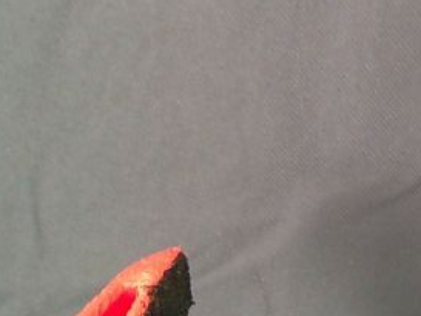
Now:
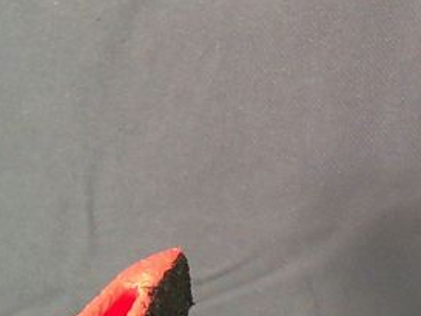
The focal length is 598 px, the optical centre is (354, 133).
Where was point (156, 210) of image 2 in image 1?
[101, 208]
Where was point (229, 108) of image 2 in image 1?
[167, 103]
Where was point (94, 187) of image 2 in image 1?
[38, 188]
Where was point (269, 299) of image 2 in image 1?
[218, 293]
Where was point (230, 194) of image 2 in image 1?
[173, 190]
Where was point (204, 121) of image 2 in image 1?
[143, 116]
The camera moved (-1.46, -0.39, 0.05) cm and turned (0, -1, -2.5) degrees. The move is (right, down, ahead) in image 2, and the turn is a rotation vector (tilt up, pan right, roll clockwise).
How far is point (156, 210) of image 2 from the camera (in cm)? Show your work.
In image 1: (101, 208)
Lens distortion: small
With the camera's turn undone = (101, 208) rotated by (0, 1, 2.5) degrees = (110, 197)
Shift in x = 110 - 156 = -46 px
Pixels from centre = 110 - 354 = -244 px
Depth = (focal length * move right - pixels from centre * move ahead) / shift = (598 * (-1.46) - (-244) * 0.05) / (-46) = (-873.08 - (-12.2)) / (-46) = -860.88 / (-46) = 18.7 cm
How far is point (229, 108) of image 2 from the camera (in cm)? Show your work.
In image 1: (167, 103)
Lens distortion: small
With the camera's turn undone = (167, 103) rotated by (0, 1, 2.5) degrees = (180, 95)
Shift in x = 180 - 229 = -49 px
Pixels from centre = 180 - 354 = -174 px
Depth = (focal length * move right - pixels from centre * move ahead) / shift = (598 * (-1.46) - (-174) * 0.05) / (-49) = (-873.08 - (-8.7)) / (-49) = -864.38 / (-49) = 17.6 cm
